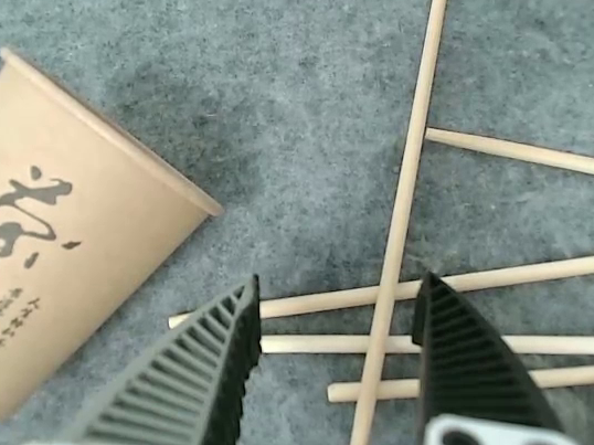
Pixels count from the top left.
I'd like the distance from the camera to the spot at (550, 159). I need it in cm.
The camera is 17.9 cm from the spot at (550, 159).
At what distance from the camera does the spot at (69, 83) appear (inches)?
About 7.9 in.
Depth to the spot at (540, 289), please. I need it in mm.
171 mm from the camera.
